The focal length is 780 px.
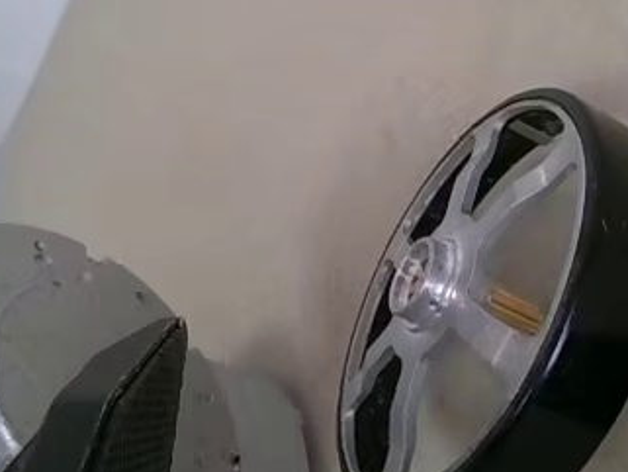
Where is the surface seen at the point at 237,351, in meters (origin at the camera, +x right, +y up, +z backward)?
(-0.024, -0.038, -0.251)

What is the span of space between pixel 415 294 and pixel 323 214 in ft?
0.288

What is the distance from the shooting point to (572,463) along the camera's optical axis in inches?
4.36

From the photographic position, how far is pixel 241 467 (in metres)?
0.184

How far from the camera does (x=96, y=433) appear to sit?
0.250 feet

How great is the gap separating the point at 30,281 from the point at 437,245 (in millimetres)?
89

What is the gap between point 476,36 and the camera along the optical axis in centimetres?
18.3

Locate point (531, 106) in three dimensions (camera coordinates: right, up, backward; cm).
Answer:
(3.9, 2.3, -13.5)

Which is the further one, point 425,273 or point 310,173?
point 310,173

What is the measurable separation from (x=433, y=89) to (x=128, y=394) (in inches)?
5.16

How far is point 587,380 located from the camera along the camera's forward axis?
10.6 centimetres

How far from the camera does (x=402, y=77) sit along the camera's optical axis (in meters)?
0.204

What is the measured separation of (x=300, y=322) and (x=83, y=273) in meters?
0.068

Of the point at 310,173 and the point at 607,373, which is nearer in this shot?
the point at 607,373

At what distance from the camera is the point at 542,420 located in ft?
0.347

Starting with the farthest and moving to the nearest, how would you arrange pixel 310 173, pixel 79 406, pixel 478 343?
pixel 310 173
pixel 478 343
pixel 79 406

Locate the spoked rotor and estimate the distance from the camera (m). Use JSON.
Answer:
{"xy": [507, 314], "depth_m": 0.128}

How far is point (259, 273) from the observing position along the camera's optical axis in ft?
0.818
